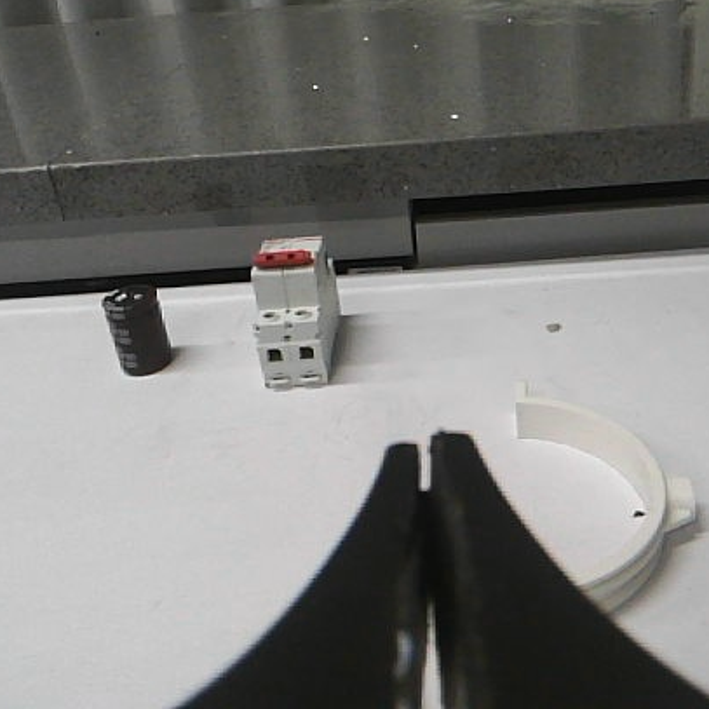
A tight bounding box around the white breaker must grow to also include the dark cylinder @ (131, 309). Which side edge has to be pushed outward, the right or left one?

Left.

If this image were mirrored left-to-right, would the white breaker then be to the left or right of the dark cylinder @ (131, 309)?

Left.

